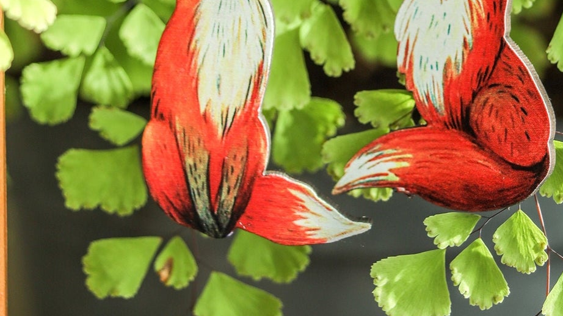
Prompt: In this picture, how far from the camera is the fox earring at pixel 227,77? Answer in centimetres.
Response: About 18.1 cm

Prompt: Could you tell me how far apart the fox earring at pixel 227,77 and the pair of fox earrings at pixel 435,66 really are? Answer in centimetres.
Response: About 3.1 cm

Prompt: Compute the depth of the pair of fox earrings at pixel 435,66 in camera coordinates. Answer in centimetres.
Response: About 18.1 cm

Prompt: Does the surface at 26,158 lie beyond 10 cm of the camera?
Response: Yes

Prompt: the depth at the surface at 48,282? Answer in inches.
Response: About 10.3 in

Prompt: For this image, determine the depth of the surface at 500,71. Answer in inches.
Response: About 7.0 in

